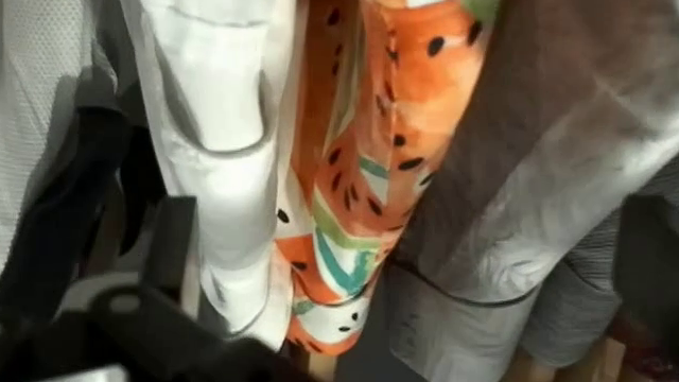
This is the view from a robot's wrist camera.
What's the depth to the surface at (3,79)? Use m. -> The surface at (3,79) sits about 0.306 m away.
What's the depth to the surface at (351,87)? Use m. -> The surface at (351,87) sits about 0.241 m away.
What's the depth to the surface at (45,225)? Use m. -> The surface at (45,225) sits about 0.321 m away.
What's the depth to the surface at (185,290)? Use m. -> The surface at (185,290) sits about 0.131 m away.
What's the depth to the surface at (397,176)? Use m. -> The surface at (397,176) sits about 0.223 m away.
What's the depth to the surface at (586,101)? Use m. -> The surface at (586,101) sits about 0.210 m away.
